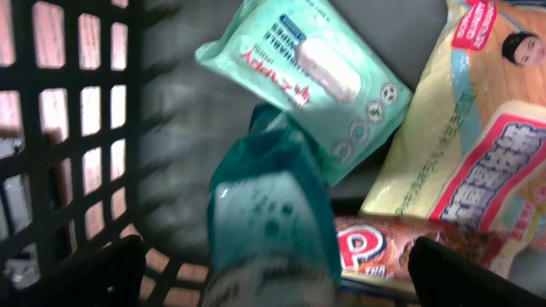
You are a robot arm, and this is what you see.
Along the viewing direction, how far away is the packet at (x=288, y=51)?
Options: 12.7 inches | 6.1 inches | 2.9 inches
6.1 inches
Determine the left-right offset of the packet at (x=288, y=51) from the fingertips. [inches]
Right by 0.3 inches.
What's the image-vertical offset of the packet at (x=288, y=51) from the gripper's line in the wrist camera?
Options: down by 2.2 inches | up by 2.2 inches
up by 2.2 inches
